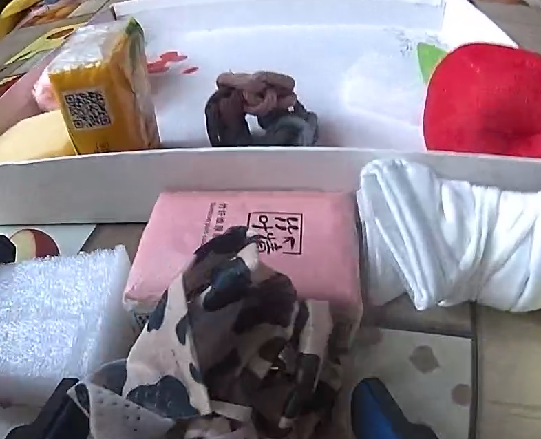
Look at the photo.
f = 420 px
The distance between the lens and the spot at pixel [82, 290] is 13 centimetres.
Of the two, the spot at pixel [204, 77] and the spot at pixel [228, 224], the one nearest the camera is the spot at pixel [228, 224].
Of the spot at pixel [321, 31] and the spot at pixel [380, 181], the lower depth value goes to the spot at pixel [380, 181].
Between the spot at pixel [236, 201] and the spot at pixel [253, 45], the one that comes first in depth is the spot at pixel [236, 201].
